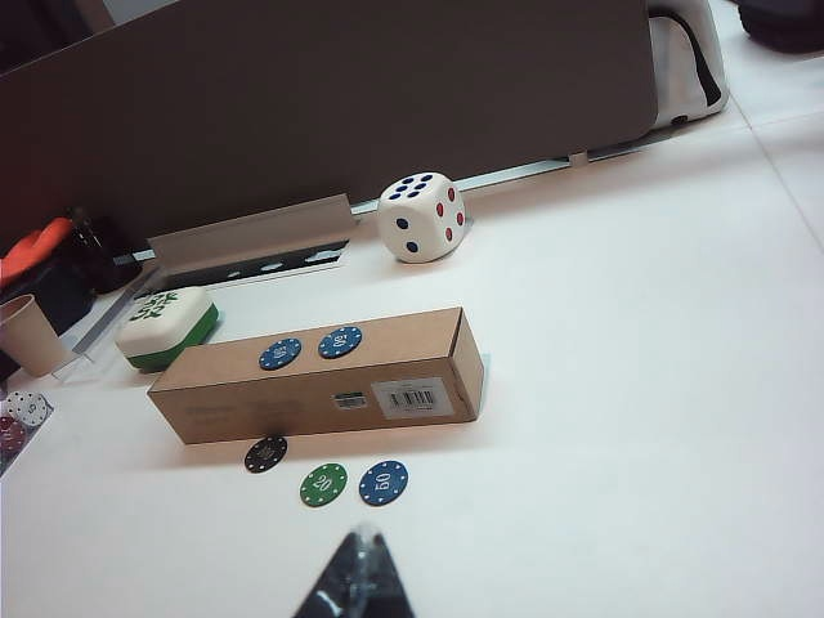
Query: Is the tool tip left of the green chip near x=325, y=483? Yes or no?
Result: No.
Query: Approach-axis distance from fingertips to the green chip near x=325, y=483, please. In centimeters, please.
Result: Roughly 25.7 cm.
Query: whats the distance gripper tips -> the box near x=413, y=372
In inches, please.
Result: Roughly 13.8 in.
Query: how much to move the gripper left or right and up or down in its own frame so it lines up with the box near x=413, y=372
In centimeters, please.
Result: Left by 0.1 cm / down by 19.4 cm.
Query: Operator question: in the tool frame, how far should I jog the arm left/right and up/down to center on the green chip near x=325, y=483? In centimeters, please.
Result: Left by 7.1 cm / down by 27.7 cm.
